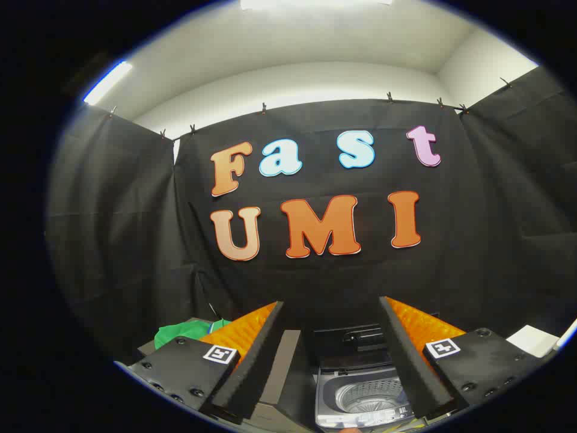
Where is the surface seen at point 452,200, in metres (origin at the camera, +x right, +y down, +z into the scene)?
(0.835, -0.109, 0.760)

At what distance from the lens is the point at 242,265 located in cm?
108.7

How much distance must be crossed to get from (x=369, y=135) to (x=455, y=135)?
0.559m

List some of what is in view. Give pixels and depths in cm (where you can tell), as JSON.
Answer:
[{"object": "small grey washing machine", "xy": [360, 397]}, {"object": "brown cardboard box", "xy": [285, 367], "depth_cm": 29.4}]

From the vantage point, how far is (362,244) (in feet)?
2.922

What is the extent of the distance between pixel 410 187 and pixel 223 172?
1059 millimetres

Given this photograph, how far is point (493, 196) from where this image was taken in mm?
614

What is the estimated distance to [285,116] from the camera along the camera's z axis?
3.560 feet

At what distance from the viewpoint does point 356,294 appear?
0.874 metres

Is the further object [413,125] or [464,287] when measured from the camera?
[413,125]

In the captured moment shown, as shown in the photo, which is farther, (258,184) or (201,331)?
(258,184)

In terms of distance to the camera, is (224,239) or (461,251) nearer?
(461,251)

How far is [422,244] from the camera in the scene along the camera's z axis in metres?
0.798

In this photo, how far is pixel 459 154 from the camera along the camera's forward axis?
29.45 inches

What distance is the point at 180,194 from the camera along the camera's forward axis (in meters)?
1.195

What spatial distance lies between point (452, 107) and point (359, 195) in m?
1.034

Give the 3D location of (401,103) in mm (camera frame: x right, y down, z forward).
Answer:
(644, -831, 884)

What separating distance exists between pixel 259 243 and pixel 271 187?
34.4 cm
